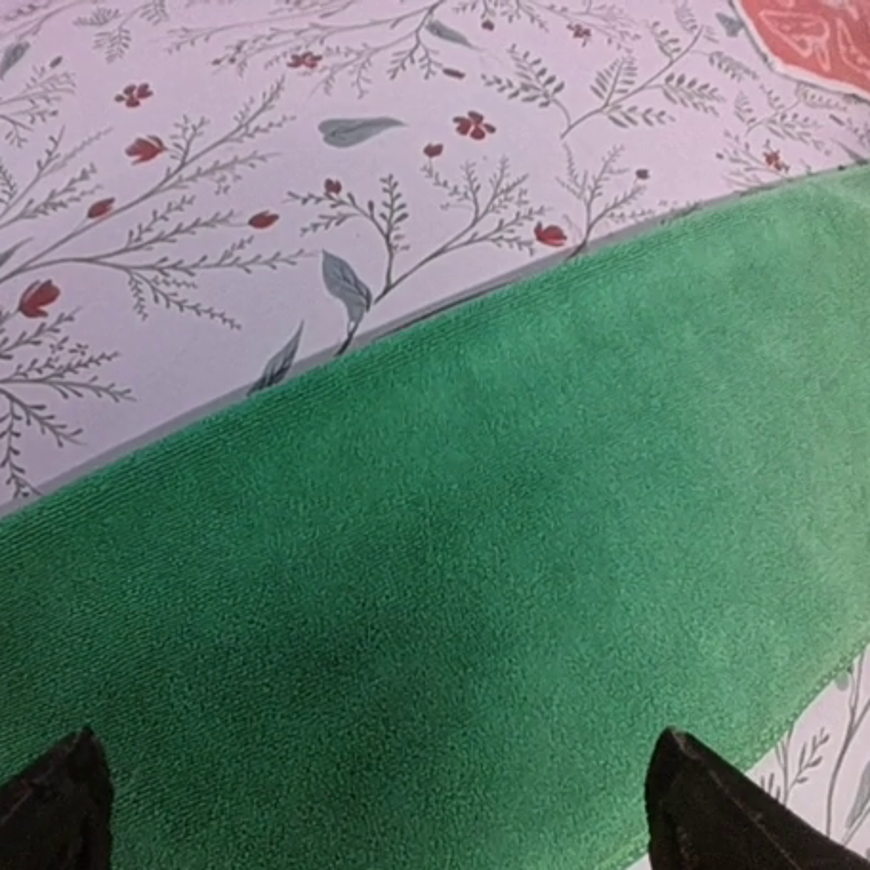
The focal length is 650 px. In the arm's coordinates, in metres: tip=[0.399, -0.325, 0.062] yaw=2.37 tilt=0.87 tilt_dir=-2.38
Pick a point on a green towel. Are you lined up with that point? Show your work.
Green towel: at (380, 624)
Going straight down, the gripper lands at: (369, 761)
Error right in the image ≈ 0.002 m
Error up in the image ≈ 0.033 m
Image right, in the arm's axes = (cos(yaw), sin(yaw)) = (cos(2.37), sin(2.37)) = (-0.717, 0.697)
Image up, in the arm's axes = (-sin(yaw), cos(yaw)) = (-0.697, -0.717)
Move = error right × image right + error up × image up = 0.002 × (-0.717, 0.697) + 0.033 × (-0.697, -0.717) = (-0.024, -0.022) m
Goal = tip + move = (0.399, -0.325) + (-0.024, -0.022) = (0.375, -0.347) m
Distance to move = √((-0.024)² + (-0.022)²) = 0.033 m
Lined up (within 0.02 m)? 0.033 ≥ 0.02, so no
